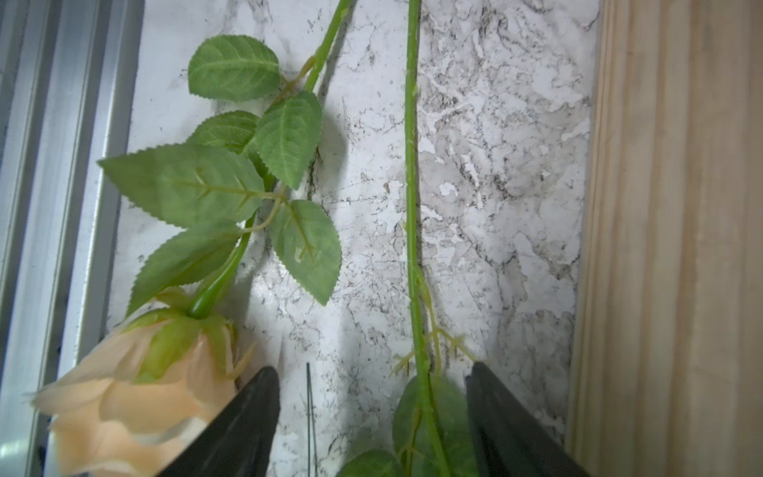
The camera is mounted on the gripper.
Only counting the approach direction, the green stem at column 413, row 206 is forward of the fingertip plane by 7 centimeters.
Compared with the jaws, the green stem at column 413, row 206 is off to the right.
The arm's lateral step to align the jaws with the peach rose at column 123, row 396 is 8 centimeters left.
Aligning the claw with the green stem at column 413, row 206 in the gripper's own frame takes 2 centimeters right and 4 centimeters up.
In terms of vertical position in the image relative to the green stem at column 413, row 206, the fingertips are further down.
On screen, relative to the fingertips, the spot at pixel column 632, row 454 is lower.
